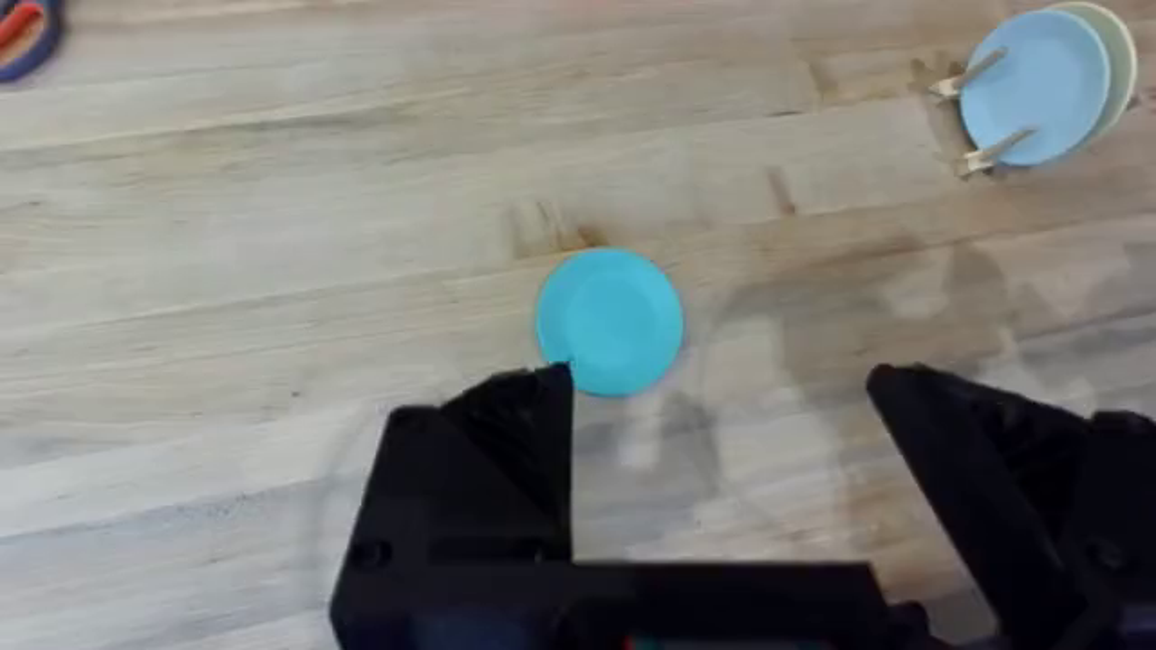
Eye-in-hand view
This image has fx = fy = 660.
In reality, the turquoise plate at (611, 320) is 0.12 metres wide.
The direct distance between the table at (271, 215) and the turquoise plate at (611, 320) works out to 0.27 metres.
